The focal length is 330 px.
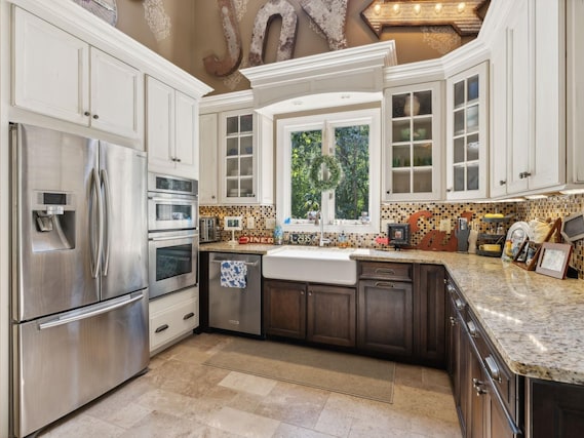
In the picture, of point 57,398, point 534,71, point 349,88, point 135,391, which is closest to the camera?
point 534,71

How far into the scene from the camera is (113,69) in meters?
2.41

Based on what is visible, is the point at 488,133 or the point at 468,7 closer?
the point at 488,133

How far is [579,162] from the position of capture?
130 centimetres

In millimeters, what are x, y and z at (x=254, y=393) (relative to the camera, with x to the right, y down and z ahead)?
(-273, 1250, 2341)

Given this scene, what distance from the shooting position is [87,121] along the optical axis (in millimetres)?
2197

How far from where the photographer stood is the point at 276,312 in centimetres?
315

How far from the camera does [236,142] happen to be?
3.77 m

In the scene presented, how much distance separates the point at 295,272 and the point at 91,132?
1958 mm

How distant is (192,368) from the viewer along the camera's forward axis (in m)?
2.68

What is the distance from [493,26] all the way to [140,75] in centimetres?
264

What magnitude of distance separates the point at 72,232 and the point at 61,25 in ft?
4.27

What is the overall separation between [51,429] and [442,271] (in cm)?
284

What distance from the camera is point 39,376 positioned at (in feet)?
6.07

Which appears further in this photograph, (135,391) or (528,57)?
(135,391)

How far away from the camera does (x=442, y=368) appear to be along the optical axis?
2.68 meters

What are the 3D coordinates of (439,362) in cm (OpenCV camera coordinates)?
(119, 116, 265)

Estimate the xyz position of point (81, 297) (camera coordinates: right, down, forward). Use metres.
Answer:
(-1.33, 0.50, 2.05)

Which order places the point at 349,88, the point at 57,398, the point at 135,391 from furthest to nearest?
the point at 349,88, the point at 135,391, the point at 57,398

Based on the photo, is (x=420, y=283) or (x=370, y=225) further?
(x=370, y=225)

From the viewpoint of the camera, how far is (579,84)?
1.30 m

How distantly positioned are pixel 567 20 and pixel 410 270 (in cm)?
184

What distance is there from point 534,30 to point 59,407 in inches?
130
